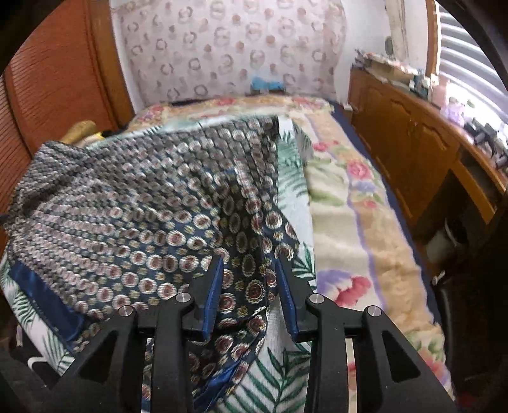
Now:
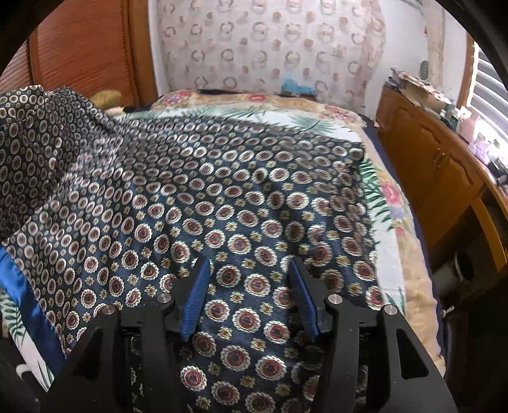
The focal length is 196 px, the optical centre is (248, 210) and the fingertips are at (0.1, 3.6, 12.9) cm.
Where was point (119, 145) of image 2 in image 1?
[93, 171]
